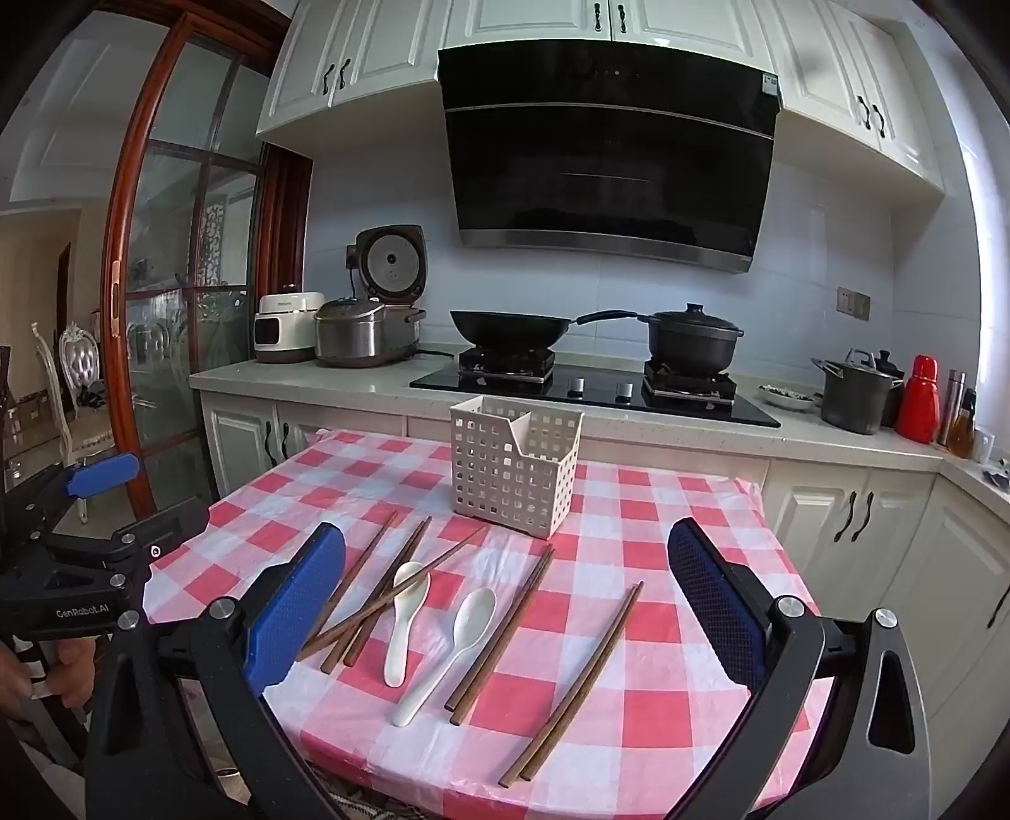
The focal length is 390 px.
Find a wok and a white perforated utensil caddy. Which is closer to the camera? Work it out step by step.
Wok: pixel (492, 331), depth ≈ 89.6 cm
White perforated utensil caddy: pixel (513, 451), depth ≈ 44.8 cm
Depths: 44.8 < 89.6
Closer to the camera: white perforated utensil caddy
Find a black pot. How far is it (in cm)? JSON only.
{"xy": [695, 342], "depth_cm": 79.1}
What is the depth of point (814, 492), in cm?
62.8
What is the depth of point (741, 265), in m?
0.953
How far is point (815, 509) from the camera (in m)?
0.636
